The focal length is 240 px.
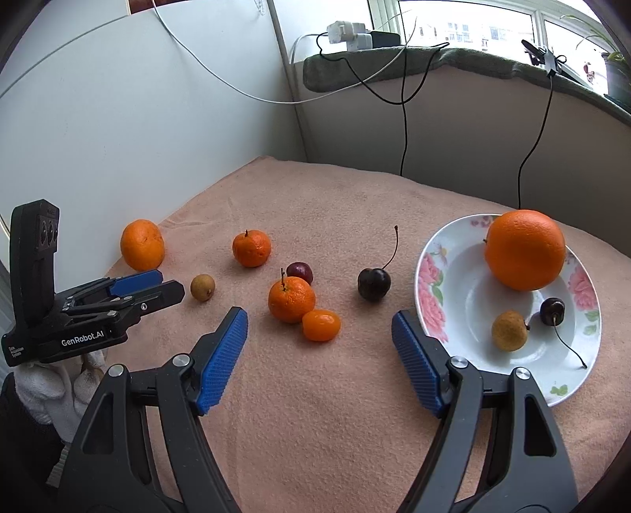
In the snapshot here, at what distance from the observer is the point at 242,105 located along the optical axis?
0.403 meters

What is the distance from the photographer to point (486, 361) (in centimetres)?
12.3

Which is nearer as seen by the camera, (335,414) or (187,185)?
(335,414)

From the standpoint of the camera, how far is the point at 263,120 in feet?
1.501

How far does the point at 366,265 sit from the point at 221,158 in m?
0.352

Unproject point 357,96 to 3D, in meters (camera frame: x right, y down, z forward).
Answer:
(0.078, -0.296, 0.400)

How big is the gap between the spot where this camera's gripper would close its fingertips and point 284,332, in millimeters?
67

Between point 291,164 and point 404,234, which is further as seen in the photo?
point 291,164

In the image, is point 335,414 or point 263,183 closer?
point 335,414

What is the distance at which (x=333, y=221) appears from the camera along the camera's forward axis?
10.76 inches

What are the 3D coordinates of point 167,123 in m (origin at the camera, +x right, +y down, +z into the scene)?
(-0.245, -0.205, 0.302)

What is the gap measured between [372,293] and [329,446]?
117mm

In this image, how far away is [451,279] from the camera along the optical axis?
0.565 feet

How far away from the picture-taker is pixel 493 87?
23.7 cm

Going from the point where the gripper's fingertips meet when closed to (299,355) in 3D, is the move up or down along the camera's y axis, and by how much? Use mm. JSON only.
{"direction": "down", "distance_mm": 41}

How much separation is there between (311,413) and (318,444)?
0.073ft

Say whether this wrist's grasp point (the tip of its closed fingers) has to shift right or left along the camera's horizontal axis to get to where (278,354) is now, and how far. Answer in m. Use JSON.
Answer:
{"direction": "left", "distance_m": 0.030}

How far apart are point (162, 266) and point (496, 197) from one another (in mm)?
551

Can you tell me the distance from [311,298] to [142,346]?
7.36 inches

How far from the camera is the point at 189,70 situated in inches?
11.33

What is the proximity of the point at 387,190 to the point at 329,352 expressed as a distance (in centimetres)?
21.7

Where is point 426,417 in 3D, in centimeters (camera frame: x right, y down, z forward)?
(6.8, 10.4, 11.4)

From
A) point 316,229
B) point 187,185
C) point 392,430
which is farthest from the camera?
point 187,185

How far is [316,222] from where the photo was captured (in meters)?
0.280

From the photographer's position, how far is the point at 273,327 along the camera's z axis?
189 mm

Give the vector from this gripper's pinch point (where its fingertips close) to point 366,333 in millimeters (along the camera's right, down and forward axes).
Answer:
(36, 26, 42)

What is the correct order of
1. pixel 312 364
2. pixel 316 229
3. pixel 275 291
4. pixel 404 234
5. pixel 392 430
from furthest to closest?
pixel 316 229, pixel 404 234, pixel 275 291, pixel 312 364, pixel 392 430
